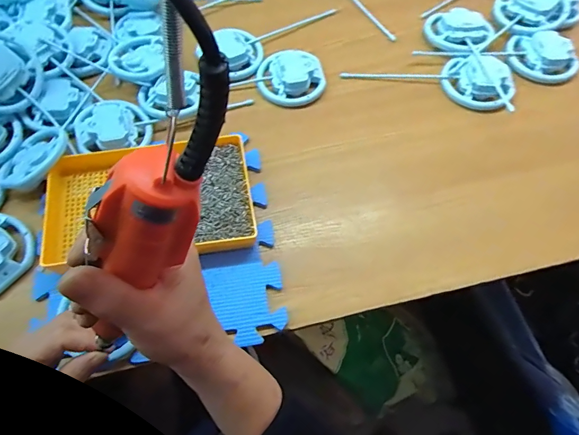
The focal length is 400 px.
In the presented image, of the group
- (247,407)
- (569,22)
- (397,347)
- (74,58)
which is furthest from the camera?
(397,347)

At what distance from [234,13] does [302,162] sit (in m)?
0.313

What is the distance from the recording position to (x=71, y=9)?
645mm

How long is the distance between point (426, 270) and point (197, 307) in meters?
0.344

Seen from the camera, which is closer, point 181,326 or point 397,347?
point 181,326

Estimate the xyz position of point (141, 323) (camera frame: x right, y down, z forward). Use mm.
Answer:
(-79, 57, 211)

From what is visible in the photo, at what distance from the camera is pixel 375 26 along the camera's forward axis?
2.270ft

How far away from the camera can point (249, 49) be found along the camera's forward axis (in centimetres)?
62.9

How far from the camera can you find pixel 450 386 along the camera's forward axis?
1166mm

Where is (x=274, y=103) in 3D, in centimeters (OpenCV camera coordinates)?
(-2.3, -16.8, 59.9)

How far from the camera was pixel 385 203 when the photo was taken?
0.556m

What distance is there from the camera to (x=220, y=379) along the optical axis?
0.852ft

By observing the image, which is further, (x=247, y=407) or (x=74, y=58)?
(x=74, y=58)

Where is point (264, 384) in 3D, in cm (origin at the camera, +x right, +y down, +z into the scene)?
(-1.7, 11.3, 27.4)

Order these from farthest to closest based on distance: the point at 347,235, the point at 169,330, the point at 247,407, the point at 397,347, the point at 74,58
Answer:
the point at 397,347, the point at 74,58, the point at 347,235, the point at 247,407, the point at 169,330

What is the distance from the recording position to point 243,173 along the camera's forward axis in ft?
1.670

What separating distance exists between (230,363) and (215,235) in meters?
0.219

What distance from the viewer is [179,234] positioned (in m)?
0.188

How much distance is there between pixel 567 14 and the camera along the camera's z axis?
67.9 centimetres

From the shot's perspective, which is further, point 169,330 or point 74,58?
point 74,58

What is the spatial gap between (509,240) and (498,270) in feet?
0.168

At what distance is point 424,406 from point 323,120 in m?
0.954

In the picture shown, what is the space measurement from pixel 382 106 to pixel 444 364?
82.8 centimetres
